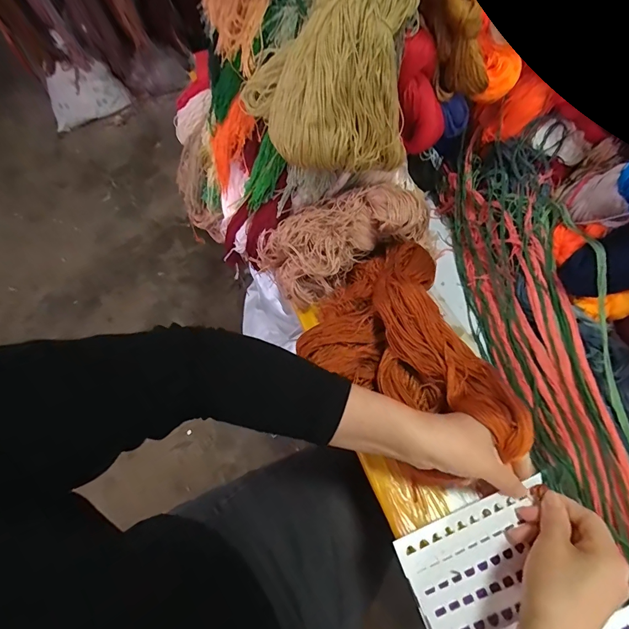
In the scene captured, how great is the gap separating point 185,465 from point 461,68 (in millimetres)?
1128

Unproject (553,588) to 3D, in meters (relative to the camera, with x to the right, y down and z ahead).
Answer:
(0.176, 0.203, 0.277)

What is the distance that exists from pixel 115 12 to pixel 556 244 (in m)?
2.59

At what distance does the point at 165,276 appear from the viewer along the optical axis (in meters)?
1.42

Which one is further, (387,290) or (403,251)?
(403,251)

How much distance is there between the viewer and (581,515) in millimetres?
325

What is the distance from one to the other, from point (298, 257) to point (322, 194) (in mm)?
97

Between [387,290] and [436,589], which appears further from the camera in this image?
[387,290]

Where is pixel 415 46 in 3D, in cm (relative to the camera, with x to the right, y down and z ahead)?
(11.3, -30.1, 42.0)

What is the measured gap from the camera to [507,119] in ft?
1.71

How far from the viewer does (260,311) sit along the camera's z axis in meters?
1.04

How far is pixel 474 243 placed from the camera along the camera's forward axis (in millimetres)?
530

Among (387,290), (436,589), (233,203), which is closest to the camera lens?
(436,589)

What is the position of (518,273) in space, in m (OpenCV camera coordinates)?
(0.259, -0.051, 0.475)

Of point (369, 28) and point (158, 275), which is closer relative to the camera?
point (369, 28)

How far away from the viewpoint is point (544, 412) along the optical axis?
0.40 metres

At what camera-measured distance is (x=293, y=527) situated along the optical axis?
0.43m

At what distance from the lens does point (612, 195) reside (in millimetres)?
426

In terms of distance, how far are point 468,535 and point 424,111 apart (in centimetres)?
45.3

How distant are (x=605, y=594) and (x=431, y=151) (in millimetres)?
489

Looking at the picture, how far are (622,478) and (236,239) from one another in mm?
510

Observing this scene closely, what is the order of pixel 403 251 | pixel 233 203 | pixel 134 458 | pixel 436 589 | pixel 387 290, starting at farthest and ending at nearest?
pixel 134 458 → pixel 233 203 → pixel 403 251 → pixel 387 290 → pixel 436 589

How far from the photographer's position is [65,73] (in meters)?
1.97
